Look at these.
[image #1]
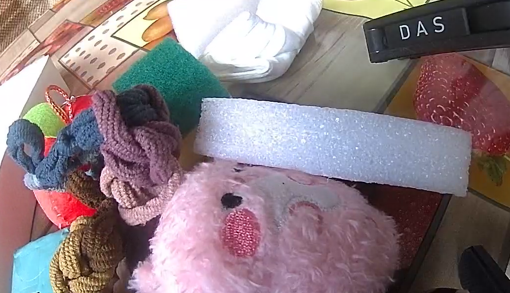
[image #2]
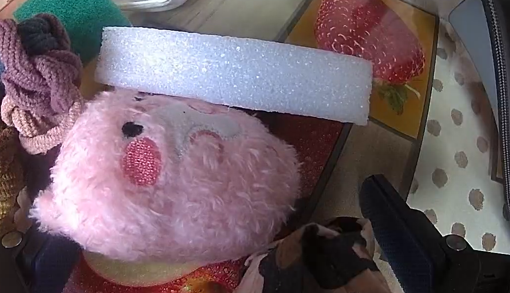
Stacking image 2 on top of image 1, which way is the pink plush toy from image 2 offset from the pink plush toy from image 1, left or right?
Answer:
left
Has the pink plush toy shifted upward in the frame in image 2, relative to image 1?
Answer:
yes
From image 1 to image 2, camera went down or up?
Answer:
down
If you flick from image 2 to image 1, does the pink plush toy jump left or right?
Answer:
right
